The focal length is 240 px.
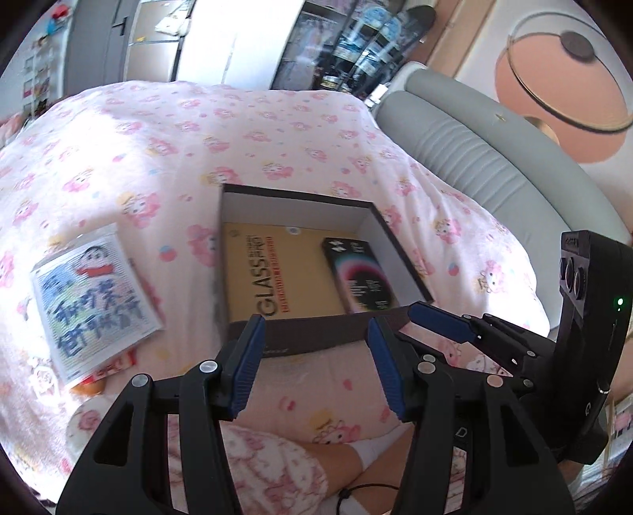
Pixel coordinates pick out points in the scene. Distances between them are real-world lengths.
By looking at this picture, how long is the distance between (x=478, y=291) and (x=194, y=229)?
1.864 feet

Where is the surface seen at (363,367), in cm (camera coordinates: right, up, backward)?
(7.6, -16.5, -34.1)

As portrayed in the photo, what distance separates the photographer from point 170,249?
34.4 cm

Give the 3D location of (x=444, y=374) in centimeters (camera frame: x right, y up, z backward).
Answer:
(4.4, -3.9, -6.8)

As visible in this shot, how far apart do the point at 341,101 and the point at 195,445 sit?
1.276m

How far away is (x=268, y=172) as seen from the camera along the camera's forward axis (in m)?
0.581

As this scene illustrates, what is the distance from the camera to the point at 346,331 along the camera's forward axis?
0.308m

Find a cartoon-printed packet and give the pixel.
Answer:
[93, 295]

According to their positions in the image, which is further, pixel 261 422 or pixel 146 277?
pixel 146 277

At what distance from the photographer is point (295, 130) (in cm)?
80.4

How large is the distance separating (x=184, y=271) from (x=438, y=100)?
133.7 centimetres

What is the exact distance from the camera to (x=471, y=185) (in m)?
0.774

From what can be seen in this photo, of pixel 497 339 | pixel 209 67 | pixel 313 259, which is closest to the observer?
pixel 497 339

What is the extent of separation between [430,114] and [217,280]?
47.84 inches

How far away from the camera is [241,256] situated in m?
0.368

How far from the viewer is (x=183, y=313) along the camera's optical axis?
29.5 centimetres

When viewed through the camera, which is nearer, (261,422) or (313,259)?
(261,422)

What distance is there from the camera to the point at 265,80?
4.913 feet

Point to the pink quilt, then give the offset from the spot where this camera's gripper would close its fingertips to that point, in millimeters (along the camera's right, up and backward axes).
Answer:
[277, 131], offset (-125, 474, -630)
